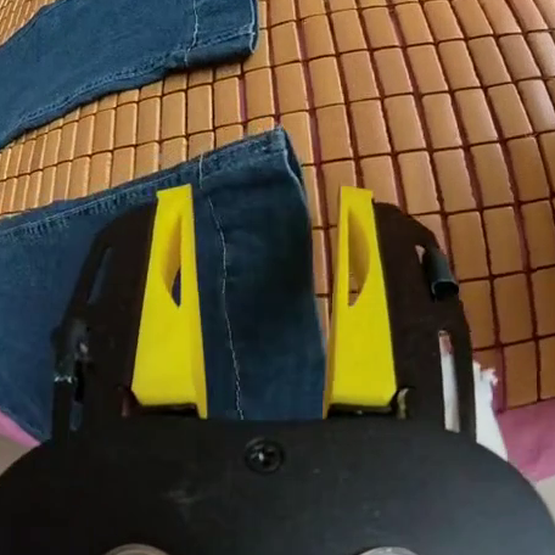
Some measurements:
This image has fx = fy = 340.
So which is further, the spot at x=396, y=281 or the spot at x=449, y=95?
The spot at x=449, y=95.
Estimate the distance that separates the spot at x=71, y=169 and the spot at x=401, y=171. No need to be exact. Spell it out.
Twenty-six centimetres.
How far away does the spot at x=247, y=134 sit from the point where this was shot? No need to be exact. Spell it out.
Twenty-one centimetres.
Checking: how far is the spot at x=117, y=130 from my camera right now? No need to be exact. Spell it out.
Twenty-four centimetres.
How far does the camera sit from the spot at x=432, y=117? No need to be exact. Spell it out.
Eighteen centimetres.
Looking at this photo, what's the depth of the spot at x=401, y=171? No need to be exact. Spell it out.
Nineteen centimetres.
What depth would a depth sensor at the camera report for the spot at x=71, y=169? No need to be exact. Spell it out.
Twenty-five centimetres.
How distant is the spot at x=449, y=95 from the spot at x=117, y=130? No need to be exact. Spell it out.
Twenty-five centimetres.
